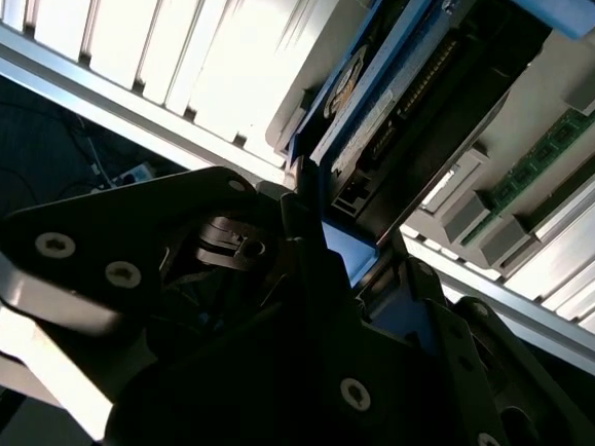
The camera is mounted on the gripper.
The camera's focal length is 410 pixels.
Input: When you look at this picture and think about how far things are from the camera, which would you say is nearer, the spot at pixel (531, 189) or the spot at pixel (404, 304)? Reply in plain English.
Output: That's the spot at pixel (404, 304).
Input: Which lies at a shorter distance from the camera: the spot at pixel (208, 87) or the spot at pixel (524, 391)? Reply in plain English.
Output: It's the spot at pixel (524, 391).
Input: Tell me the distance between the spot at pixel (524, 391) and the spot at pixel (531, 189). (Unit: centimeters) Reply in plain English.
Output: I get 22.4 cm.
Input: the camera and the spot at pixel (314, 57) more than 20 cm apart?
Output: yes
